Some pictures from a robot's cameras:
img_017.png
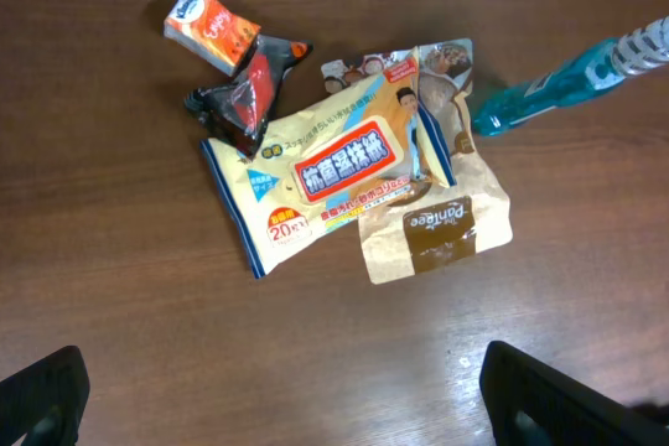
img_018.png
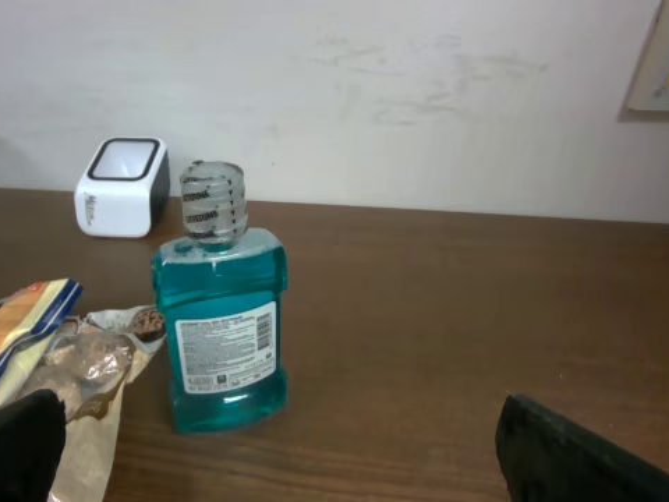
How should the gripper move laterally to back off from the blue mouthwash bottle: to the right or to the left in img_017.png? left
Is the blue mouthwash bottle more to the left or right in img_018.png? left
